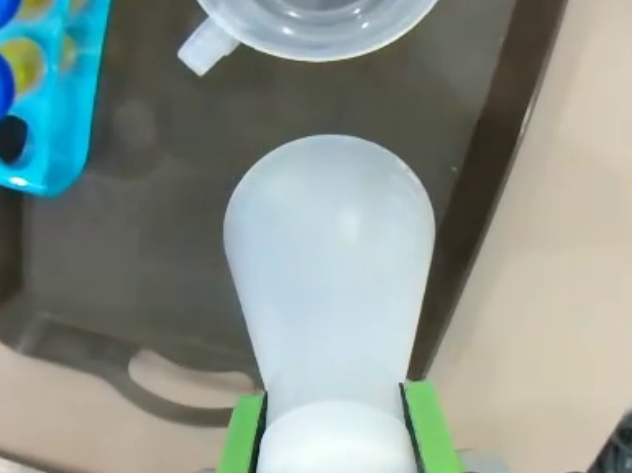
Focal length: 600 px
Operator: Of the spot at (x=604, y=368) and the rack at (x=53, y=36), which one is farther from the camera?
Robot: The spot at (x=604, y=368).
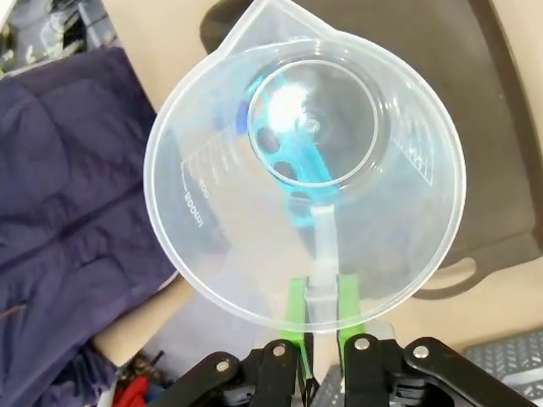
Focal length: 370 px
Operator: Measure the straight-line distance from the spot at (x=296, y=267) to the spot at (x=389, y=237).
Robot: About 1.5 in.
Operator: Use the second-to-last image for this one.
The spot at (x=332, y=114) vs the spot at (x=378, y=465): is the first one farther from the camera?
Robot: Yes.
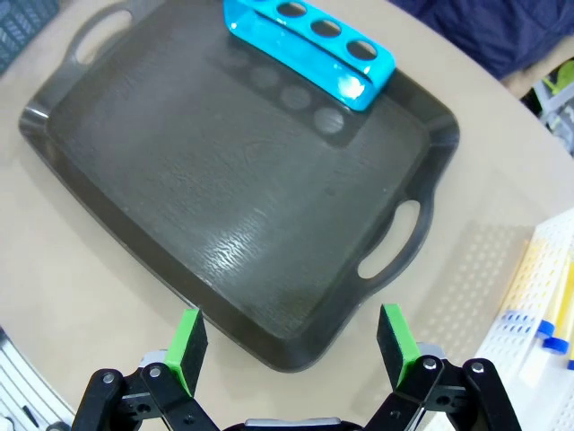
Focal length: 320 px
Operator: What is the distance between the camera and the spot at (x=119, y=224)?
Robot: About 10.0 in.
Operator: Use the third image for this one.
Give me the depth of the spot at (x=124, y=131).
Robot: About 11.2 in.
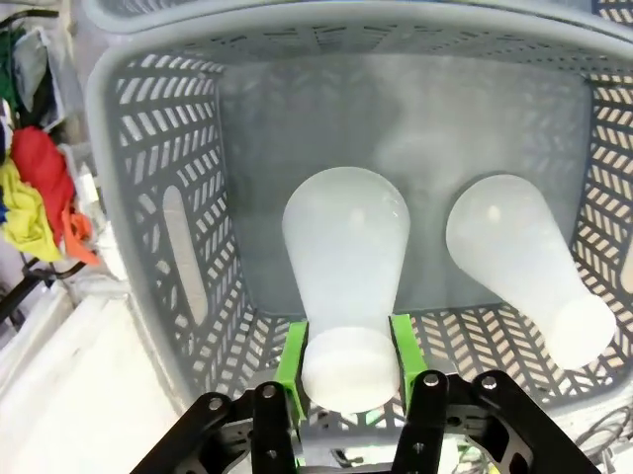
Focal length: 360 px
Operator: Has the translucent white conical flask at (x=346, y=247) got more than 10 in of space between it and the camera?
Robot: No.
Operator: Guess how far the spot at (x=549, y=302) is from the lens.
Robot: About 6.0 in.
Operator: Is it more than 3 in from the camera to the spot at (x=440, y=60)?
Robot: Yes.
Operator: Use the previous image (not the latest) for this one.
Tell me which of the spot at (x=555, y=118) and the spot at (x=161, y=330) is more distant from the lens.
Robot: The spot at (x=555, y=118).
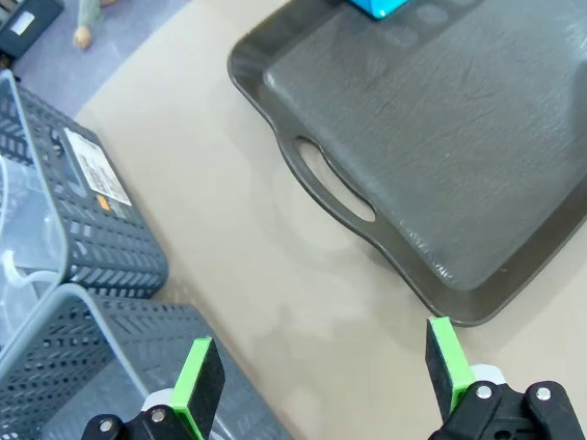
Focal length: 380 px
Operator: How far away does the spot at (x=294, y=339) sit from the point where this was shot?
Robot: About 10.8 in.
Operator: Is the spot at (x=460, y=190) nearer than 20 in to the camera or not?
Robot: Yes.
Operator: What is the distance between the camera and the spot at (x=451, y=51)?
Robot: About 10.8 in.
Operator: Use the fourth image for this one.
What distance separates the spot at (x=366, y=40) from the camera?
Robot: About 6.2 in.
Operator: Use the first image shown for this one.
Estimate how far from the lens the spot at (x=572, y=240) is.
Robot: About 14.0 in.
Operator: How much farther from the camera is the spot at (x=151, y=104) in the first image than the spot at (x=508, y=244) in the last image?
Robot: 3.0 in.
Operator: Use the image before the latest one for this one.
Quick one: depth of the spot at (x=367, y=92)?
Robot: About 8.6 in.
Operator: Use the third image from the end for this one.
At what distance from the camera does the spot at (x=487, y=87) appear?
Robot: About 13.0 in.
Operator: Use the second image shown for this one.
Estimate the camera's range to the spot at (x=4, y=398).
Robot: About 12.9 in.
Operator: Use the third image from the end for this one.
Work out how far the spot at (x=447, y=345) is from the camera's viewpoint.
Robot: About 10.7 in.
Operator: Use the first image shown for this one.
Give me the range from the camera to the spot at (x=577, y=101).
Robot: About 12.6 in.
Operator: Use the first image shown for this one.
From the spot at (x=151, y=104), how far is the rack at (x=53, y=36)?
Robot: About 3.1 in.
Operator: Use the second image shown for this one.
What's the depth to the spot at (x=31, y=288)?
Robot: About 15.2 in.
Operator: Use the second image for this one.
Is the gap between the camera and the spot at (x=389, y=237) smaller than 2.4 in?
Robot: No.
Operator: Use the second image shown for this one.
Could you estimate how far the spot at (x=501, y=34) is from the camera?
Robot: About 10.2 in.
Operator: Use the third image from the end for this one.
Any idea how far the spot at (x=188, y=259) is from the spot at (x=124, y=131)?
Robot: About 5.7 in.
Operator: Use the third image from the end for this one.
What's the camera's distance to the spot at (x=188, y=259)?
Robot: About 10.6 in.
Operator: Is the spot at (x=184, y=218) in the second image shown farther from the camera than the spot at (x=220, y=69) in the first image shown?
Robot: No.
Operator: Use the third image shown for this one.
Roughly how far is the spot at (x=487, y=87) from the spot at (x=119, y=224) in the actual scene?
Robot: About 17.1 in.
